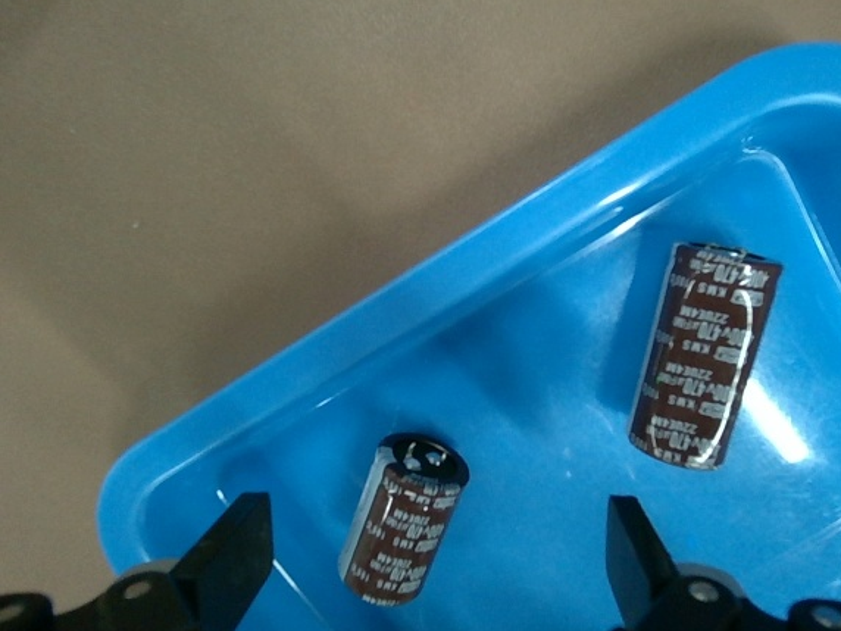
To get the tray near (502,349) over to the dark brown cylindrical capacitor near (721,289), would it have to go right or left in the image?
right

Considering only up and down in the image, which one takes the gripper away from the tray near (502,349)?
down

